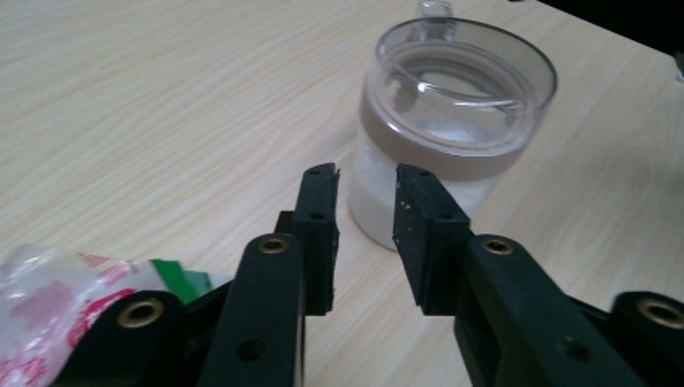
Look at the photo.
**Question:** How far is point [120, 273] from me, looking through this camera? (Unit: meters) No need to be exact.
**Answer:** 0.16 m.

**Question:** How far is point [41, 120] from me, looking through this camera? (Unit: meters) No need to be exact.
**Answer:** 0.25 m.

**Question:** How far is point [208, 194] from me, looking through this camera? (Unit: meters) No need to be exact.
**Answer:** 0.22 m.

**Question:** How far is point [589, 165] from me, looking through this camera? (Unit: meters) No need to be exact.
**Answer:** 0.26 m.

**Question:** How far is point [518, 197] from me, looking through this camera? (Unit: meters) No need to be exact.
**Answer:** 0.24 m.

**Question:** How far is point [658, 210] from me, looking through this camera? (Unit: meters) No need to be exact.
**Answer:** 0.24 m.

